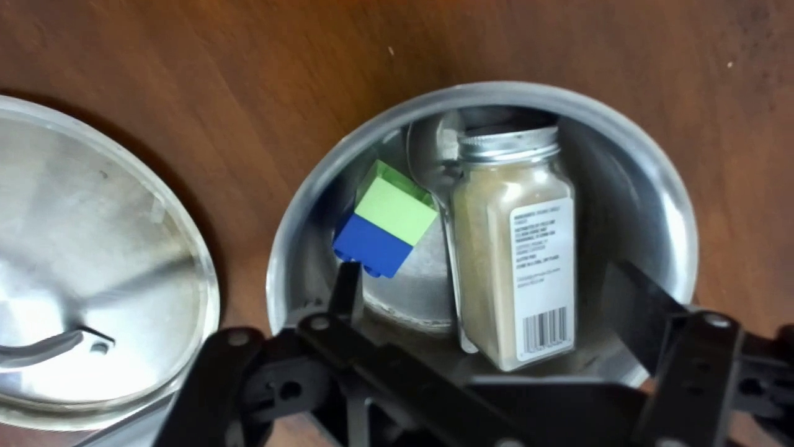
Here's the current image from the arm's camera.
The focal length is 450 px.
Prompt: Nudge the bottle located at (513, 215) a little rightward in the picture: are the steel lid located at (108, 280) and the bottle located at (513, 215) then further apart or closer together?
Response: Further apart

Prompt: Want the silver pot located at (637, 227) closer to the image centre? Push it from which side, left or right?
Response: Right

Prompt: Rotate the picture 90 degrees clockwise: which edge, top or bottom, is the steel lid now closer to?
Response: Top

